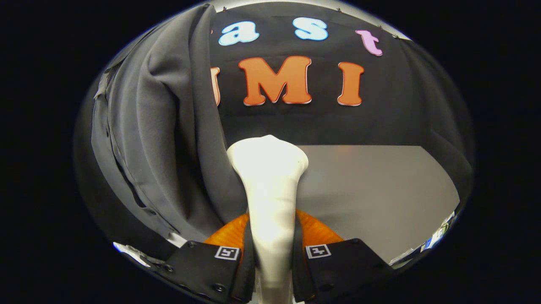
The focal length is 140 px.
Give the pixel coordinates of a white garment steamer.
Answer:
[270,185]

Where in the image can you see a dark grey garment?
(160, 143)

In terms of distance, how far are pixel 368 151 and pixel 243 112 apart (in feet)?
2.338

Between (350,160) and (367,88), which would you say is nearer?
(350,160)

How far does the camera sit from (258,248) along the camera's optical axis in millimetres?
84

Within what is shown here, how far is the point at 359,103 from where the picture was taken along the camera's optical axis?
0.695 meters

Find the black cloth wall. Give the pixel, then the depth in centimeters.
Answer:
[321,122], 81.3 centimeters

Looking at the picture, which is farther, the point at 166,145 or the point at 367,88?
the point at 367,88

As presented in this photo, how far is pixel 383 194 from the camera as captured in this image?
0.200 meters

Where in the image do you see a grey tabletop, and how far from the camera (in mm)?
[380,190], 212 mm

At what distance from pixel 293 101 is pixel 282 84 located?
135 millimetres

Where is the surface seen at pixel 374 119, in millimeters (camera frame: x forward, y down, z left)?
(741, -301, -693)

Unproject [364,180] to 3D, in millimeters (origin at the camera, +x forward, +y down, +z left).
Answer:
(247, 55, -193)

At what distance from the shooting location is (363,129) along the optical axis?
801mm

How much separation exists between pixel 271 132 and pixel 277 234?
0.824 meters

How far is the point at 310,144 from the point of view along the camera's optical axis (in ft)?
3.012

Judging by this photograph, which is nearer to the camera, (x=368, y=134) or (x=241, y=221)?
(x=241, y=221)

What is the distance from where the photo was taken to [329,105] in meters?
0.737

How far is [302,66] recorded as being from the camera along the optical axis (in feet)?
1.951

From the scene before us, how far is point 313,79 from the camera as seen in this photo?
646 millimetres

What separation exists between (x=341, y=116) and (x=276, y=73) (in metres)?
0.498
